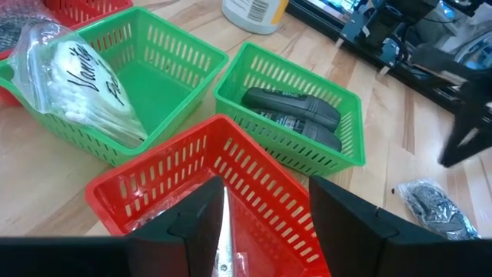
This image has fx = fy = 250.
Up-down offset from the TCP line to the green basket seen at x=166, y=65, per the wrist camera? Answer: Up 0.040 m
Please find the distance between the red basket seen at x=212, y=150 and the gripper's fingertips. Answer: 0.118 m
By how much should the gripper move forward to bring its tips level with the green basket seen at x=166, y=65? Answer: 0.197 m
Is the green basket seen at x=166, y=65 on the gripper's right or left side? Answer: Left
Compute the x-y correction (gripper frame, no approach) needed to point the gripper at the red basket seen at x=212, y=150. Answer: Left 0.041 m and down 0.027 m
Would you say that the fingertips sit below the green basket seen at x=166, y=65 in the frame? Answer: Yes
